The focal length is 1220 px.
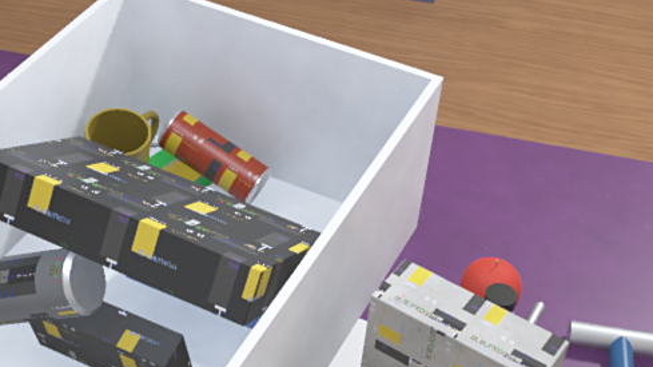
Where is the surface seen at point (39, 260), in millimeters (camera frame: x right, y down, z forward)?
(-268, 72, 1133)

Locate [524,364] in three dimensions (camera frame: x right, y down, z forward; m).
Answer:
(0.167, 0.154, 1.042)

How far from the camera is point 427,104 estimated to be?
1.309 meters

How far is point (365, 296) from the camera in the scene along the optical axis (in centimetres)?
134.3

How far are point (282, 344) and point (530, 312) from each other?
381 millimetres

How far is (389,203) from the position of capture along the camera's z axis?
1.298m

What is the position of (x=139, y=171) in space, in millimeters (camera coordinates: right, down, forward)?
(-192, -12, 1248)

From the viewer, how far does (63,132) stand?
1405 mm

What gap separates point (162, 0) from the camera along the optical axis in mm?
1429

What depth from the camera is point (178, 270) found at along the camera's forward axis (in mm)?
1082

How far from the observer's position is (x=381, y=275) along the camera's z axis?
4.535 ft

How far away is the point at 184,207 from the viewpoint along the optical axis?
1.173 metres

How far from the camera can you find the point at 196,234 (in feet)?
3.615
